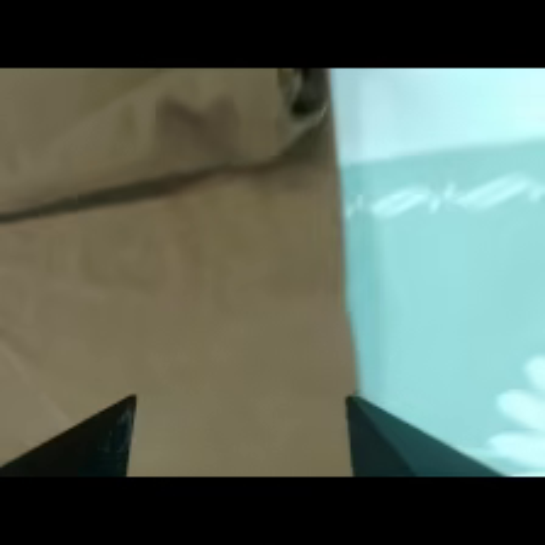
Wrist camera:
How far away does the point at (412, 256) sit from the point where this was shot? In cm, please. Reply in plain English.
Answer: The depth is 24.9 centimetres.
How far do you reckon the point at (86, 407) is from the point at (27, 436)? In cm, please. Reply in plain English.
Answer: Around 7.8 centimetres.
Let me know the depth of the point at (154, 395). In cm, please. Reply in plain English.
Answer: 34.9 centimetres or so.
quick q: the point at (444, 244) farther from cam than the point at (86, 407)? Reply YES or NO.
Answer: NO
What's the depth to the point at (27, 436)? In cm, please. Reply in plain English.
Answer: Its depth is about 42.9 centimetres.
